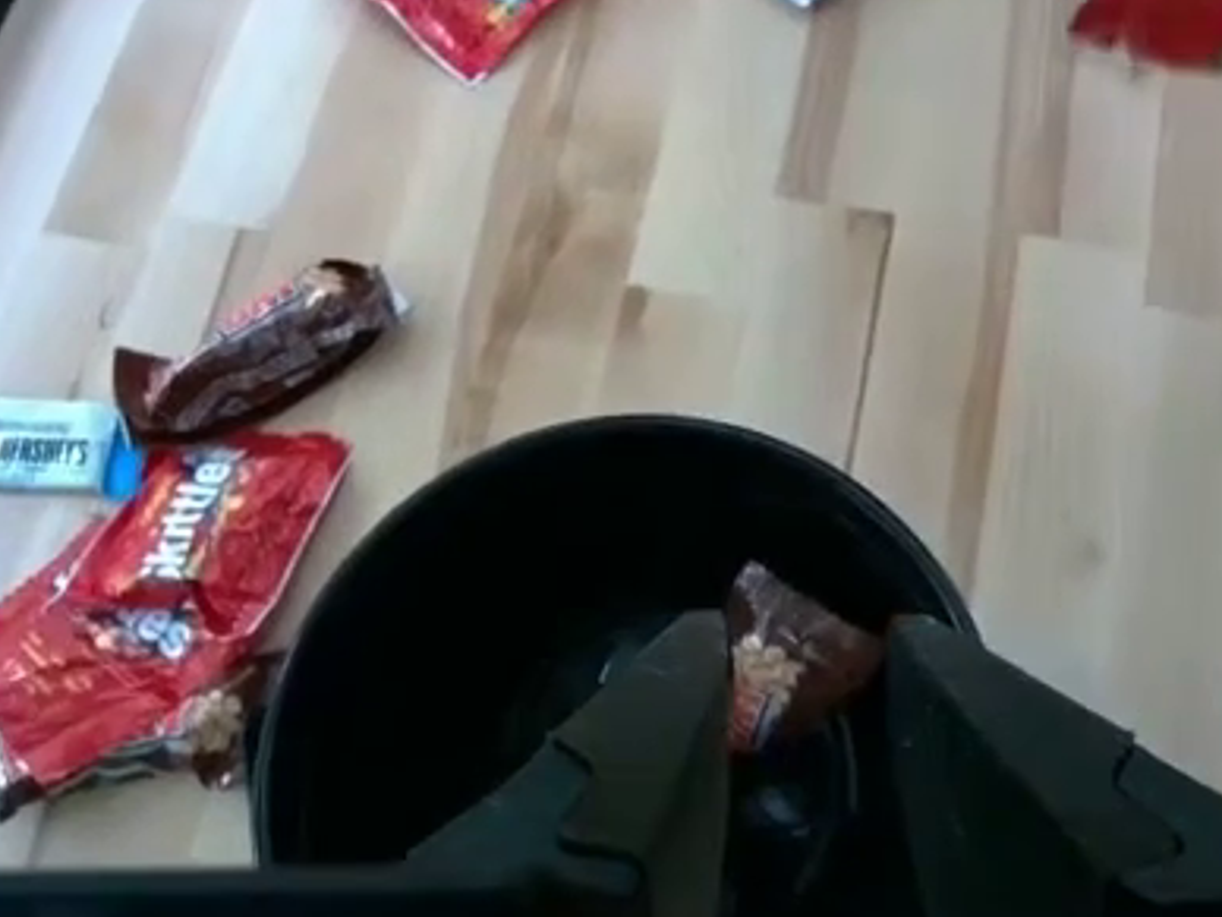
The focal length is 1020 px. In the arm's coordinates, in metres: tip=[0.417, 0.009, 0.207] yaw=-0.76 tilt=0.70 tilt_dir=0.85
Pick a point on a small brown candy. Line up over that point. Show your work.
Small brown candy: pixel (788, 660)
Spot straight below the gripper: (781, 782)
Offset right in the picture ≈ 0.001 m
Offset up in the picture ≈ 0.025 m
Picture right, in the arm's axes = (cos(yaw), sin(yaw)) = (cos(-0.76), sin(-0.76)) = (0.725, -0.689)
Picture up, in the arm's axes = (-sin(yaw), cos(yaw)) = (0.689, 0.725)
Move = offset right × picture right + offset up × picture up = 0.001 × (0.725, -0.689) + 0.025 × (0.689, 0.725) = (0.018, 0.017) m
Goal = tip + move = (0.417, 0.009) + (0.018, 0.017) = (0.435, 0.026) m
Length of the move = √(0.018² + 0.017²) = 0.025 m
Lined up before the move (within 0.02 m)? 0.025 ≥ 0.02, so no
